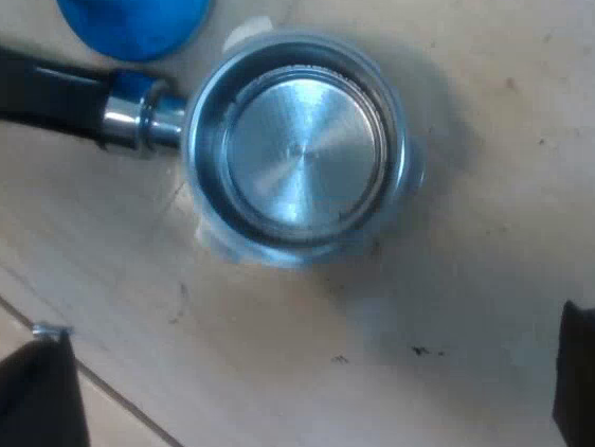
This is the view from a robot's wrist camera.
### Estimate how far from the lens the spot at pixel column 74, row 0 is.
1. 9.0 cm
2. 17.4 cm
3. 4.7 cm
2. 17.4 cm

### What's the distance to the spot at pixel column 151, row 142 from the camera position?
1. 39.7 cm
2. 19.8 cm
2. 19.8 cm

### Camera-to-spot at pixel column 53, row 351 range?
1. 23.7 cm
2. 10.2 cm
3. 15.5 cm
4. 6.7 cm
2. 10.2 cm

### Between the spot at pixel column 580, row 142 and the spot at pixel column 151, row 142, how far is it?
1. 12.6 cm
2. 22.0 cm
1. 12.6 cm

